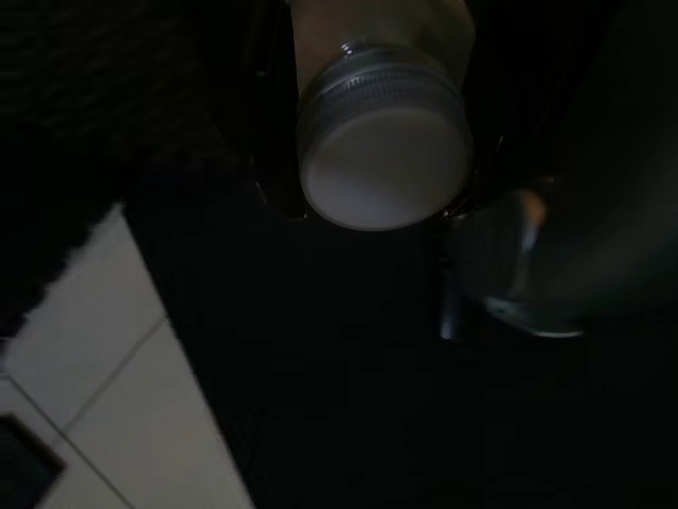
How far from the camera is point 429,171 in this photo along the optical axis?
83 mm

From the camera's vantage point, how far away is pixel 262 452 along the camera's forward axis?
0.604 m

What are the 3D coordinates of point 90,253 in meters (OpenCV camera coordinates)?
(-0.404, -0.017, 0.674)

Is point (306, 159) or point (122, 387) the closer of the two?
point (306, 159)

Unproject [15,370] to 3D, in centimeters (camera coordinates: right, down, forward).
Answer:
(-50.9, 16.5, 65.0)

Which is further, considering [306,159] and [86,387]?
[86,387]

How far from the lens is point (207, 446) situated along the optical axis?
0.608m

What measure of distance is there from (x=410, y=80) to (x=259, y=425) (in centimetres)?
61.6

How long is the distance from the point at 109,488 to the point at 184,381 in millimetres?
189

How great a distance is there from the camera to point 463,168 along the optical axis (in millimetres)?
84

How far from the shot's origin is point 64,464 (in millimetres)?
627

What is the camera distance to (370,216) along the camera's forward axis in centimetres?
9.2

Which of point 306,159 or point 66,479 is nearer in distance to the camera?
point 306,159

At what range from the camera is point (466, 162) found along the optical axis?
83 millimetres

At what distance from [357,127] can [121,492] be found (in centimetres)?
72.6

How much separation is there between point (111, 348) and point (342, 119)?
0.696 meters

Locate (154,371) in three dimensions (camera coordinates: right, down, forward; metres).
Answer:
(-0.285, 0.164, 0.639)

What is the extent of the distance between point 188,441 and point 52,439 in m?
0.217

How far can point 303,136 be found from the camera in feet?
0.261

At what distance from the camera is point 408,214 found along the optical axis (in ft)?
0.302

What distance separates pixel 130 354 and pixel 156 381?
0.059m
